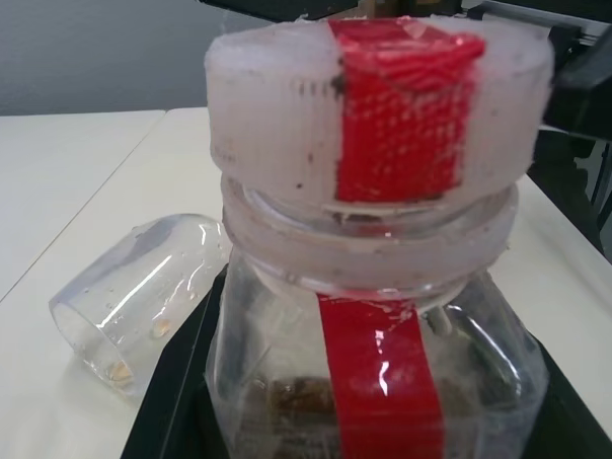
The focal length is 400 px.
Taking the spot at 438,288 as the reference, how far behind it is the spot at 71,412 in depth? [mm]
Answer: ~131 mm
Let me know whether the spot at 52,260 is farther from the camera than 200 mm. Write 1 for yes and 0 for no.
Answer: 1
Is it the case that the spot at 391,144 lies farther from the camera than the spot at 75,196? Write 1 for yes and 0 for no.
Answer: 0
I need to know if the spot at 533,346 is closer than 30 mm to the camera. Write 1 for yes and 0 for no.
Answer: 0
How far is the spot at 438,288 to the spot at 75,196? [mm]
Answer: ~399 mm
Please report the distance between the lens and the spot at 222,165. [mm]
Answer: ~65 mm
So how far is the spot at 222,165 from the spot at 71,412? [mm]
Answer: ~193 mm
